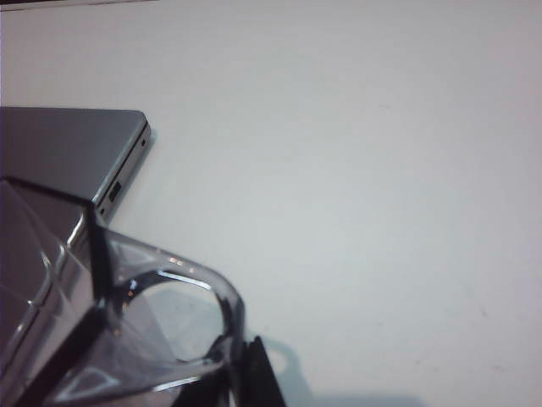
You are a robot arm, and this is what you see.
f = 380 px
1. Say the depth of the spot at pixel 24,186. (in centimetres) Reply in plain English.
Around 24.3 centimeters.
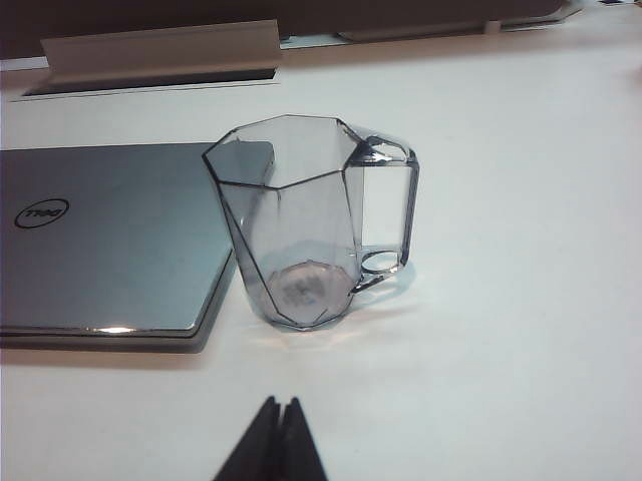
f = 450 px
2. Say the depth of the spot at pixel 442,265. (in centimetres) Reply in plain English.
Around 30.1 centimeters.
